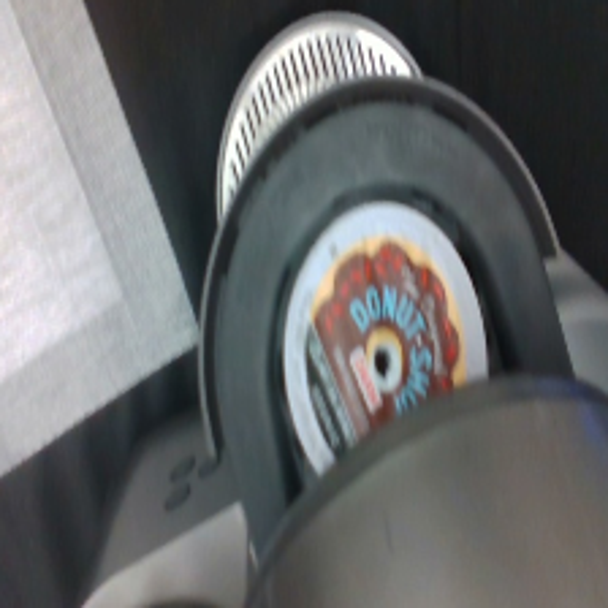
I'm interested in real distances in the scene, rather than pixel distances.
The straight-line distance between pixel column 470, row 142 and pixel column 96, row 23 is 0.308 m.
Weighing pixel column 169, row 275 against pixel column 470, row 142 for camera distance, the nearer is pixel column 470, row 142.
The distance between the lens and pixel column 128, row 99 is 0.433 m.
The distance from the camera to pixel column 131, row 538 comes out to 0.375 m.
